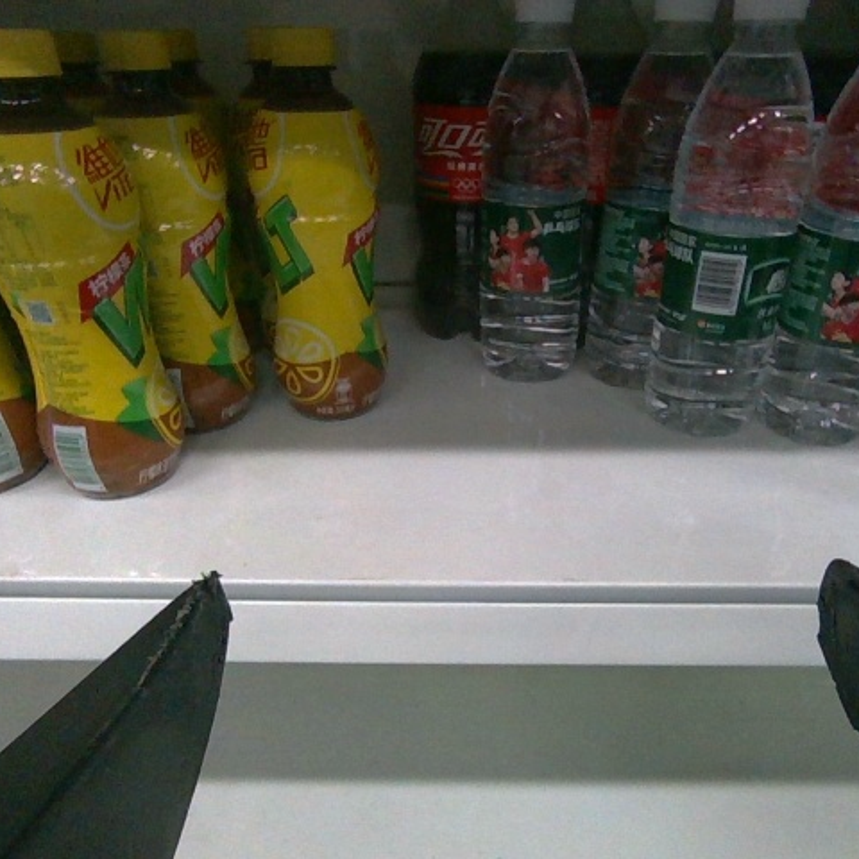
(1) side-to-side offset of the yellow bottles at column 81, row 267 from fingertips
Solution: Looks like 16.2 cm left.
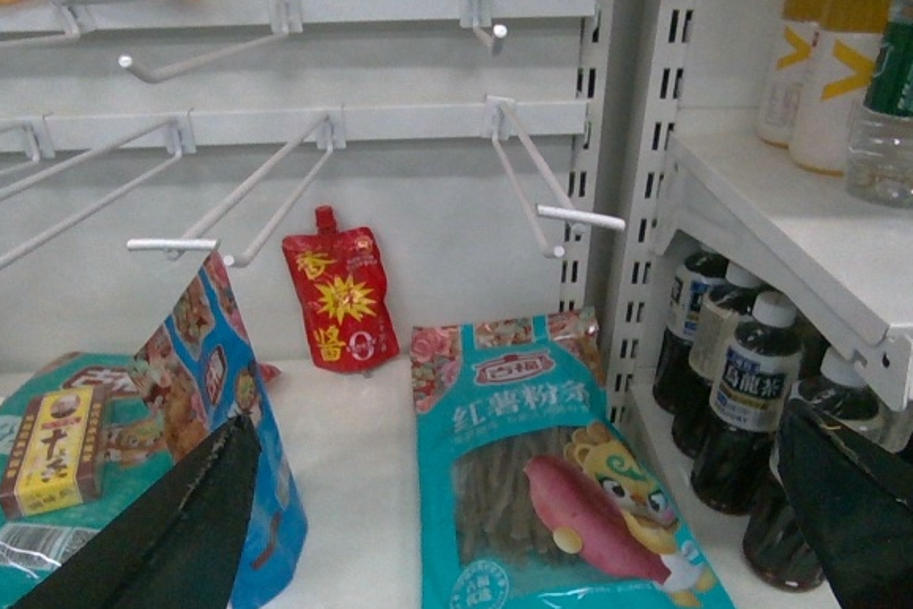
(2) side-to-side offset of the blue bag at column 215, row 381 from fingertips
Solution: Looks like 15.9 cm left.
